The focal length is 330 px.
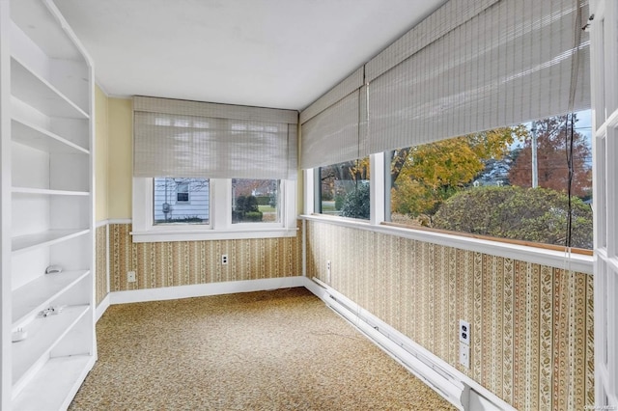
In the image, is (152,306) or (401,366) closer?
(401,366)

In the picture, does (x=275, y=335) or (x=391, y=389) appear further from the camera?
(x=275, y=335)

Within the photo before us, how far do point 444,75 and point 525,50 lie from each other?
483 millimetres

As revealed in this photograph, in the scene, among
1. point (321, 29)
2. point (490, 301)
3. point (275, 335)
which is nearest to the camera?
point (490, 301)

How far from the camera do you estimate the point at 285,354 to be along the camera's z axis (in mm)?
2480

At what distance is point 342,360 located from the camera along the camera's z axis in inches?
94.2

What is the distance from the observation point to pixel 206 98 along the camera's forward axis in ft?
12.0

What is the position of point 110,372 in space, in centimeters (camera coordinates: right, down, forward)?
(-131, 111, 221)

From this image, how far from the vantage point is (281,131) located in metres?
4.15

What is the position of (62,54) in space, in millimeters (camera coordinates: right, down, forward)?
(-1623, -994, 2199)

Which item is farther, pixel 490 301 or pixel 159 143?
pixel 159 143

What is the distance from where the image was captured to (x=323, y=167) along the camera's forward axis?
157 inches

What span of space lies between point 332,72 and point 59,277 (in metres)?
2.54

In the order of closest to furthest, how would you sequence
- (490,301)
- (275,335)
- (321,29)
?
(490,301) → (321,29) → (275,335)

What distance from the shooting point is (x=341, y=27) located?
7.00 feet

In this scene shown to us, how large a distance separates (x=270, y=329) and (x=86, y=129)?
210cm

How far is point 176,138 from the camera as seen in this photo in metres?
3.71

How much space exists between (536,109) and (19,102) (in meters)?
2.70

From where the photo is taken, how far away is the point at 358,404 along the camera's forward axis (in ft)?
6.19

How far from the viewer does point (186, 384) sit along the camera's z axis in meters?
2.08

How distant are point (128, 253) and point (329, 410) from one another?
112 inches

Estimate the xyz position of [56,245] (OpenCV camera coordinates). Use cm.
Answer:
(-172, 27, 228)

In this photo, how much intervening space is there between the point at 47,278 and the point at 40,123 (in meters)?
0.99
